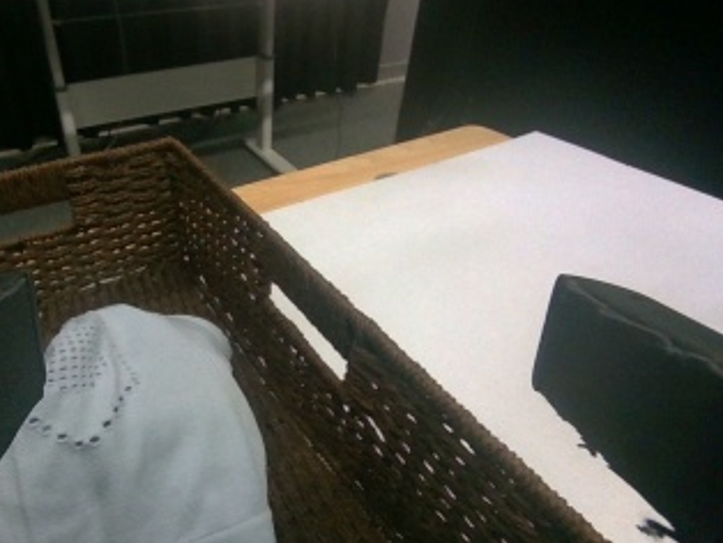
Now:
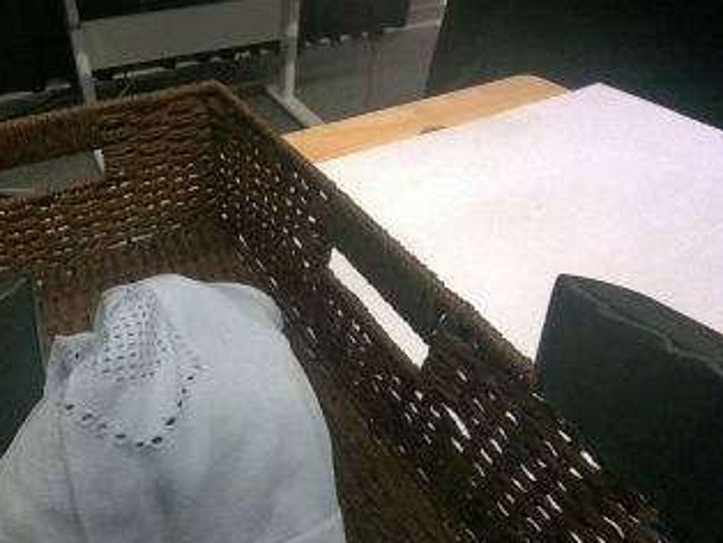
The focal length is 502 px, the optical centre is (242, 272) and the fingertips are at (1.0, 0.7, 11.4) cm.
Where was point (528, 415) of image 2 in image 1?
[421, 413]
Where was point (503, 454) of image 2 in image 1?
[410, 453]
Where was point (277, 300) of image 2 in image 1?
[231, 332]
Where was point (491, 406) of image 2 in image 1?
[396, 410]
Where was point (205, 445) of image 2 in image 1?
[138, 445]
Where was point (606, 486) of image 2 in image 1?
[480, 467]
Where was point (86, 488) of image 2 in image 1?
[31, 483]
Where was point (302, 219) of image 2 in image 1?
[246, 257]
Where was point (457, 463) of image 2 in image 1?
[380, 469]
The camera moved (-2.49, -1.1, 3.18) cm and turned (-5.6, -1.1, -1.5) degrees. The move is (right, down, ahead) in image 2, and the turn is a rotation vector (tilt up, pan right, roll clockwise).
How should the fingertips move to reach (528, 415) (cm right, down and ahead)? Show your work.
Same point in image 1: (421, 413)
Lens distortion: small
With the camera's turn undone = (421, 413) rotated by (5.6, 1.1, 1.5) degrees = (425, 367)
Disparity in x = 425 − 528 = -103 px
Pixels from centre = 425 − 242 = 183 px
Depth = (focal length × move right − pixels from centre × move ahead) / disparity = (502 × (-2.49) − 183 × 3.18) / (-103) = (-1249.98 − 581.94) / (-103) = -1831.92 / (-103) = 17.8 cm
Right of the camera ≈ 10.3 cm
Down from the camera ≈ 5.1 cm
From the fingertips = (right, down, depth) − fingertips = (10.3, 5.1, 17.8) − (1.0, 0.7, 11.4) = (9.3, 4.4, 6.4) cm
If I closed now, would that point be between the fingertips? no
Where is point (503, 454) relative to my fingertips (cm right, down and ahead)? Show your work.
Same point in image 1: (410, 453)
Lens distortion: small
With the camera's turn undone = (410, 453) rotated by (5.6, 1.1, 1.5) degrees = (411, 405)
Disparity in x = 411 − 503 = -92 px
Pixels from centre = 411 − 242 = 169 px
Depth = (focal length × move right − pixels from centre × move ahead) / disparity = (502 × (-2.49) − 169 × 3.18) / (-92) = (-1249.98 − 537.42) / (-92) = -1787.4 / (-92) = 19.4 cm
Right of the camera = (x − centre x) × depth / focal length = (503 − 242) × 19.4 / 502 = 10.1 cm
Down from the camera = (y − centre y) × depth / focal length = (454 − 272) × 19.4 / 502 = 7.0 cm
From the fingertips = (right, down, depth) − fingertips = (10.1, 7.0, 19.4) − (1.0, 0.7, 11.4) = (9.1, 6.3, 8.0) cm
If I closed now, would that point be between the fingertips? no
